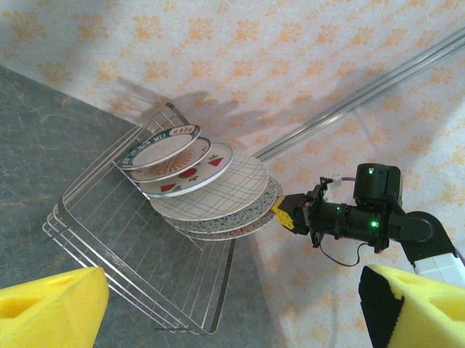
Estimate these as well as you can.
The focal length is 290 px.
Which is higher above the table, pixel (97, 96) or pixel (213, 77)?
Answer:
pixel (213, 77)
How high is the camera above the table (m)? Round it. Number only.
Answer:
0.44
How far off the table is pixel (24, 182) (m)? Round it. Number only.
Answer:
0.00
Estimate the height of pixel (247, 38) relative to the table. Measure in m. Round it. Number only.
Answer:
0.33
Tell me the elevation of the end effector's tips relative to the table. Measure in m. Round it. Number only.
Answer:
0.38
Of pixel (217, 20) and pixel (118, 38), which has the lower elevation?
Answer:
pixel (118, 38)
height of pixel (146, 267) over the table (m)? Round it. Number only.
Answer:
0.00
